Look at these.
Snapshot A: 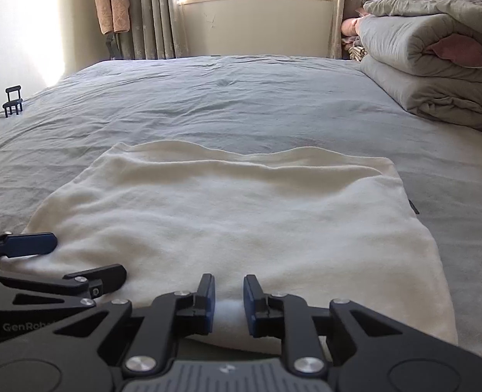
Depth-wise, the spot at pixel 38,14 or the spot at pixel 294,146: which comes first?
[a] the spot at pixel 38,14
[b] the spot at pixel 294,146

[b] the spot at pixel 294,146

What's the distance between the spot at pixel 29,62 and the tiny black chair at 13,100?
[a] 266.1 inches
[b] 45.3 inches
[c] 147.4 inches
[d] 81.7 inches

[b] 45.3 inches

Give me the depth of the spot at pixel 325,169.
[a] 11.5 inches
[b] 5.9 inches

[a] 11.5 inches

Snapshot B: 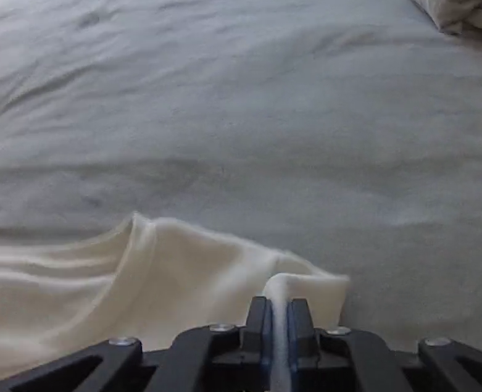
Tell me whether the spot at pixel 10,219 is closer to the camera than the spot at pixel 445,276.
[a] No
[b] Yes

[a] No

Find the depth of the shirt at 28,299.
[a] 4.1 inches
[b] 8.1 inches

[b] 8.1 inches

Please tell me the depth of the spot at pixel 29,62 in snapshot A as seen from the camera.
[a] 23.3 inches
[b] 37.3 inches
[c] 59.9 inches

[c] 59.9 inches

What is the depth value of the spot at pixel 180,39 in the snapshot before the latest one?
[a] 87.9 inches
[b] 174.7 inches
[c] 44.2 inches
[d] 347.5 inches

[a] 87.9 inches

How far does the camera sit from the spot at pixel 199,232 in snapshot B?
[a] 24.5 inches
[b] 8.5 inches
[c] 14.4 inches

[b] 8.5 inches

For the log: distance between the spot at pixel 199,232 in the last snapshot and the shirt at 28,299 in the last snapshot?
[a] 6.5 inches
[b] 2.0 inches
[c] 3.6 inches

[c] 3.6 inches

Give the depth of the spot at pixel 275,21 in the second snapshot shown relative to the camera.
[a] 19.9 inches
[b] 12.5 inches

[a] 19.9 inches

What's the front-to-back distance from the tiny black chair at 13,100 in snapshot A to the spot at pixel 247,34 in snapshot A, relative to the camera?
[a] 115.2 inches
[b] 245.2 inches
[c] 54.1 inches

[c] 54.1 inches

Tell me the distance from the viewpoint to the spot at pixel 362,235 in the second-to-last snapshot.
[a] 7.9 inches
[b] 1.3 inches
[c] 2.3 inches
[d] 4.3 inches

[a] 7.9 inches

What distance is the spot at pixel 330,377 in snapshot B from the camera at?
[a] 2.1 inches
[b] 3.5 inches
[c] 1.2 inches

[b] 3.5 inches

